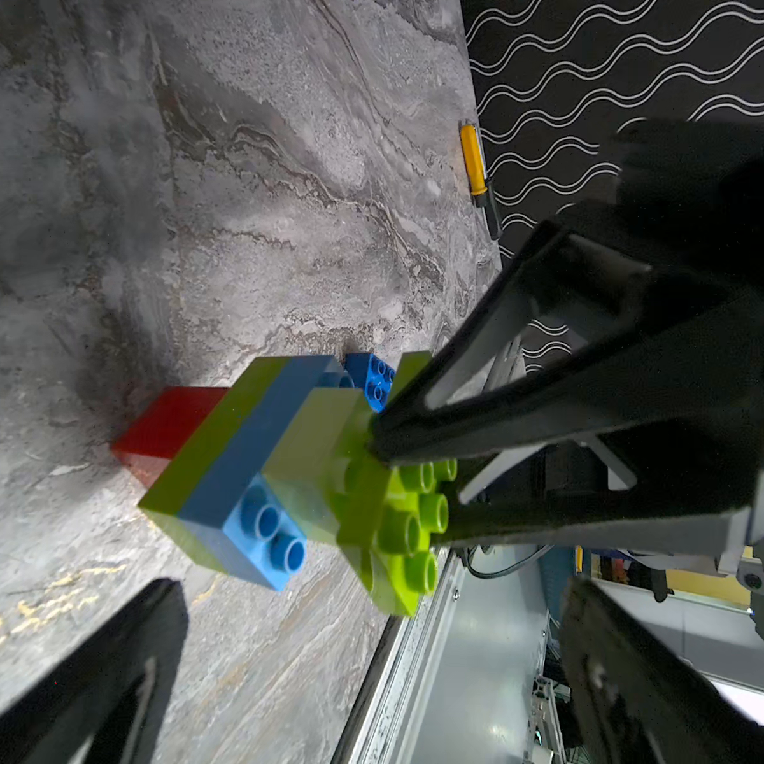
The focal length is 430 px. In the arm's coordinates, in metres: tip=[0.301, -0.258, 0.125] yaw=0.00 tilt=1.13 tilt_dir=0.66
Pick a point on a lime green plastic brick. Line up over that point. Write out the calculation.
Lime green plastic brick: at (400, 563)
Going straight down, the gripper lands at: (236, 567)
Error right in the picture ≈ 0.011 m
Error up in the picture ≈ 0.005 m
Picture right, in the arm's axes = (cos(yaw), sin(yaw)) = (cos(0.00), sin(0.00)) = (1.000, 0.000)
Picture up, in the arm's axes = (-sin(yaw), cos(yaw)) = (0.000, 1.000)
Move = error right × picture right + error up × picture up = 0.011 × (1.000, 0.000) + 0.005 × (0.000, 1.000) = (0.011, 0.005) m
New position = tip + move = (0.301, -0.258) + (0.011, 0.005) = (0.312, -0.253) m
Length of the move = √(0.011² + 0.005²) = 0.012 m
Lined up before the move (within 0.02 m)? 0.012 < 0.02, so yes
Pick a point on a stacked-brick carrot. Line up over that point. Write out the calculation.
Stacked-brick carrot: at (235, 457)
Going straight down, the gripper lands at: (236, 567)
Error right in the picture ≈ 0.002 m
Error up in the picture ≈ 0.028 m
Picture right, in the arm's axes = (cos(yaw), sin(yaw)) = (cos(0.00), sin(0.00)) = (1.000, 0.000)
Picture up, in the arm's axes = (-sin(yaw), cos(yaw)) = (0.000, 1.000)
Move = error right × picture right + error up × picture up = 0.002 × (1.000, 0.000) + 0.028 × (0.000, 1.000) = (0.002, 0.028) m
New position = tip + move = (0.301, -0.258) + (0.002, 0.028) = (0.303, -0.230) m
Length of the move = √(0.002² + 0.028²) = 0.028 m
Lined up before the move (within 0.02 m)? 0.028 ≥ 0.02, so no
